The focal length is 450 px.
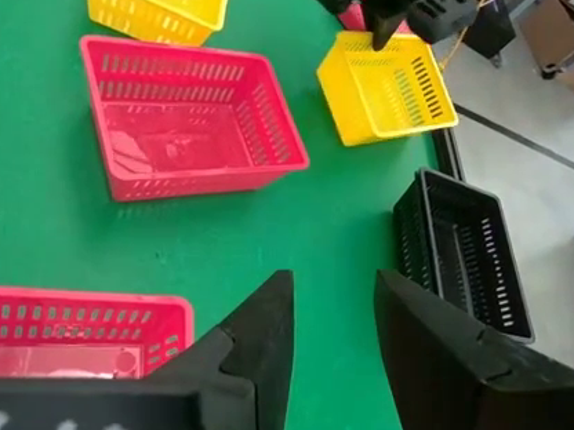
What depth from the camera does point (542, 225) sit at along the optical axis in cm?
225.5

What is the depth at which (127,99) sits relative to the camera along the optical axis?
348 mm

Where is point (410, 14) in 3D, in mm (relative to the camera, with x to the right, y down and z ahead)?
(102, -165, 364)

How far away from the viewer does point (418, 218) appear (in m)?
0.40

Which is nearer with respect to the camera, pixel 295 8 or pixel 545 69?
pixel 295 8

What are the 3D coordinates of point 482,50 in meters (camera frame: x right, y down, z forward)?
(1.218, -1.029, 2.756)

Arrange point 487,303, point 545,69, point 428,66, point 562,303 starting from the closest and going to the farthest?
point 487,303
point 428,66
point 562,303
point 545,69

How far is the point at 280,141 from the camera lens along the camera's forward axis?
36.4 centimetres

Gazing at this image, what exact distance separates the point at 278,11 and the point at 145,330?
39.9 centimetres

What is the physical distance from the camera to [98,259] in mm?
295

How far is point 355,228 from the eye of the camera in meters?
0.43

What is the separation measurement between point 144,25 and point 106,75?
7.5 centimetres

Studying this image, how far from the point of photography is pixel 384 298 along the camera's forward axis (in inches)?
3.79

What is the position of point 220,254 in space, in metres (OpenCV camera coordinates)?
(-0.051, 0.030, 0.342)

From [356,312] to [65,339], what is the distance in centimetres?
22.8

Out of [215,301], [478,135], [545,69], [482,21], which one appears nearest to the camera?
[215,301]

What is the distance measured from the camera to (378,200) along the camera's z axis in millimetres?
460

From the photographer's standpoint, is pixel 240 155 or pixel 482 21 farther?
pixel 482 21

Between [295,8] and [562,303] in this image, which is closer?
[295,8]

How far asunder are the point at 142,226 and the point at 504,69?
3.10 metres

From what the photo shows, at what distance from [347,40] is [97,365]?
1.184 ft

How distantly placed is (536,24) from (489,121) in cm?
139.5

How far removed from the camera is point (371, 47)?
0.47 meters
